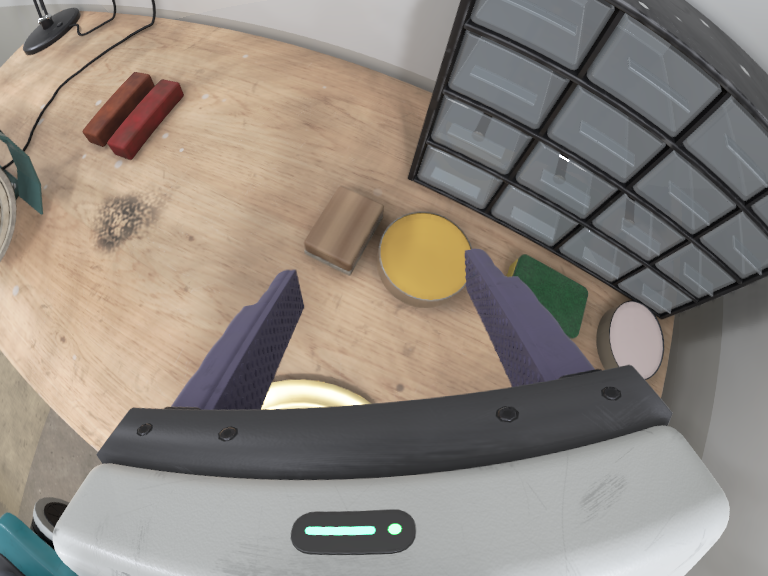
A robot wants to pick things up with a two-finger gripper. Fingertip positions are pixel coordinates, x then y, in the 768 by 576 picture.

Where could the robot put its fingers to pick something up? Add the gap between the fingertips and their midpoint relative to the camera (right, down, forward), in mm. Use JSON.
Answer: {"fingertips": [[314, 217], [376, 248]], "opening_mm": 76, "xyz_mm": [-42, -59, 401]}

